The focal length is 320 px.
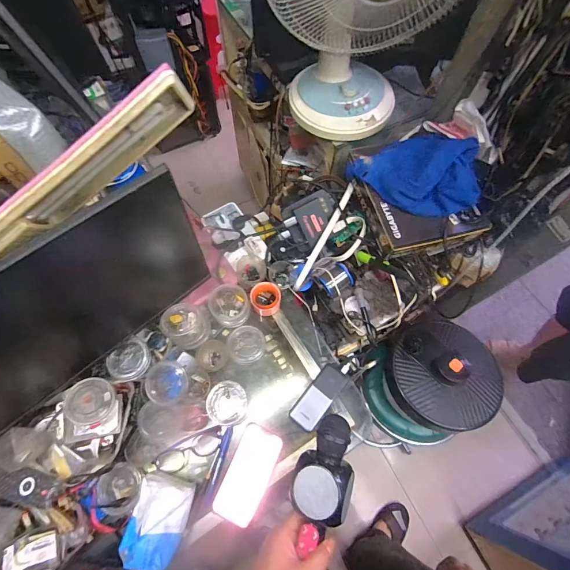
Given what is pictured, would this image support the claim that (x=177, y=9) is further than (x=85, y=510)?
Yes

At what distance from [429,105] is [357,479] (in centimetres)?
139.5

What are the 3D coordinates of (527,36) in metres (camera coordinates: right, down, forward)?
(0.433, -0.444, 0.581)

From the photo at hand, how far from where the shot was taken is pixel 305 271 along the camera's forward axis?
2.486 feet

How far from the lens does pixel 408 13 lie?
26.78 inches

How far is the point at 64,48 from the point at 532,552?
1.865 metres

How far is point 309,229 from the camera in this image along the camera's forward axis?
29.40 inches

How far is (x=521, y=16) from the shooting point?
0.578 m

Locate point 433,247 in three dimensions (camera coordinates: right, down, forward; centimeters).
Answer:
(33.2, -8.3, 72.7)

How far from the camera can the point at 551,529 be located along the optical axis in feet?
3.360

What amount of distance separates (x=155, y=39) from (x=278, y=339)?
1.850 m

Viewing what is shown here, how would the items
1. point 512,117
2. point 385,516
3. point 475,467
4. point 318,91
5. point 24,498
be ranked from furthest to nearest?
point 475,467, point 385,516, point 318,91, point 512,117, point 24,498

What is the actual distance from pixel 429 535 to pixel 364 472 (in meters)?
0.317

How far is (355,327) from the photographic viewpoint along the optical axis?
0.762m

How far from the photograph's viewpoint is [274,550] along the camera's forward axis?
431 millimetres

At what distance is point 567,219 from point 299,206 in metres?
0.544

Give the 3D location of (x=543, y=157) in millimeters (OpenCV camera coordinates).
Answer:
(477, -235, 603)

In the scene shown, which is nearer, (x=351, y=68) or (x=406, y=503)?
(x=351, y=68)

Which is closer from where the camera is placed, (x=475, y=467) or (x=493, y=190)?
(x=493, y=190)

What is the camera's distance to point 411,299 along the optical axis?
79.3cm

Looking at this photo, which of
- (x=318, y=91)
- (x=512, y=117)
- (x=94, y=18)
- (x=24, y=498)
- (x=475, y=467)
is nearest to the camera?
(x=24, y=498)

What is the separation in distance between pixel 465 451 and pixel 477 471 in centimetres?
8.6

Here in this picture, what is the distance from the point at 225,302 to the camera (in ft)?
2.247
